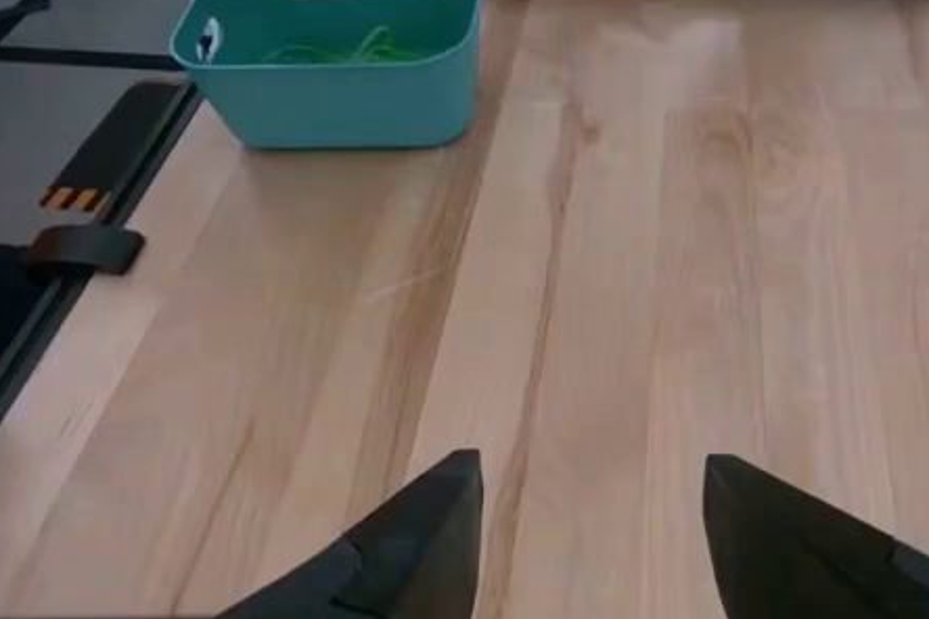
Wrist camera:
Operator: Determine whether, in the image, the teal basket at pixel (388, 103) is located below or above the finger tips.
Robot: above
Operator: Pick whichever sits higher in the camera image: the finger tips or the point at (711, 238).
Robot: the point at (711, 238)
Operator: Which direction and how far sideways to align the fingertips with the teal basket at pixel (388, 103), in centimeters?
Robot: left: 8.3
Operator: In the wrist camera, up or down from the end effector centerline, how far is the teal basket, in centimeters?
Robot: up: 6.0
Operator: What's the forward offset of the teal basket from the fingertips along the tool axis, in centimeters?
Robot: 26.8
